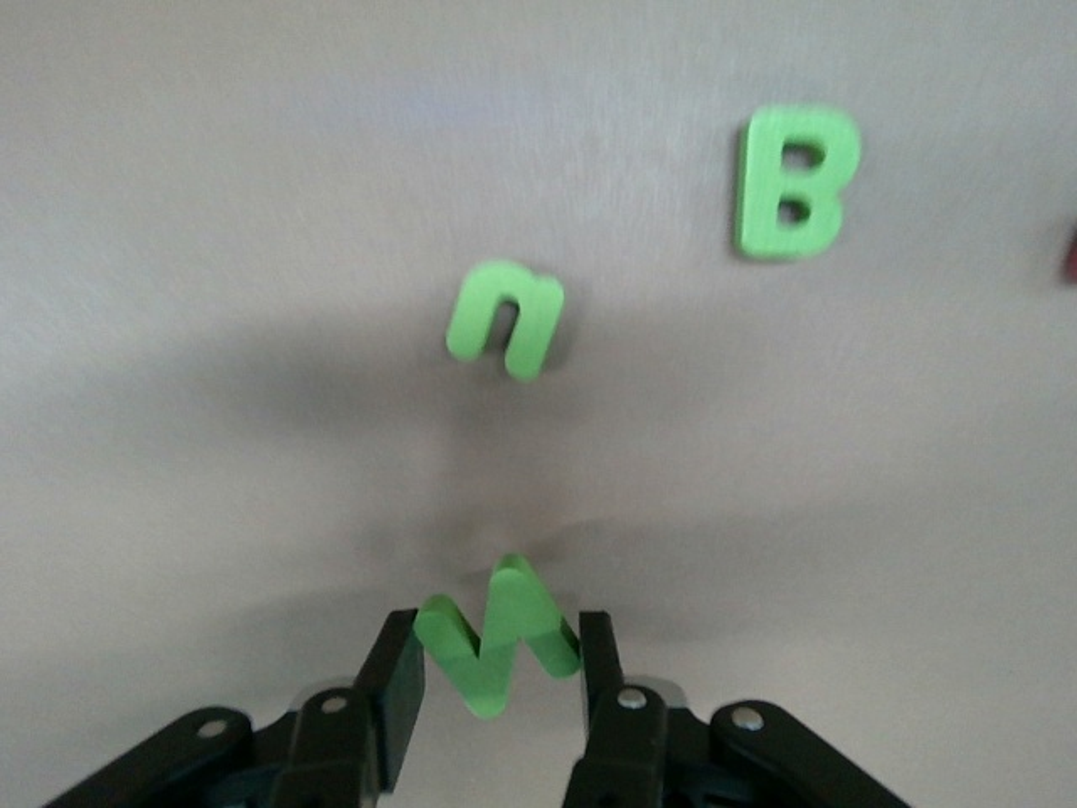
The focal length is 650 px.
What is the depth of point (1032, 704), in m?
0.18
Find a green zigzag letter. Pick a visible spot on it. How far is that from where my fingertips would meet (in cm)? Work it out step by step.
Where the fingertips would meet: pixel (499, 643), depth ≈ 16.4 cm
Green zigzag letter: pixel (522, 610), depth ≈ 14.8 cm
Ahead = object depth - fingertip depth = 14.8 - 16.4 = -1.6 cm
Right of the fingertips ≈ 0.6 cm
Down from the fingertips ≈ -1.3 cm
Total distance = √(ahead² + right² + down²) = √((-1.6)² + 0.6² + (-1.3)²) = 2.1 cm
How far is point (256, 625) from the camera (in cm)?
17.5
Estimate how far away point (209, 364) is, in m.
0.16
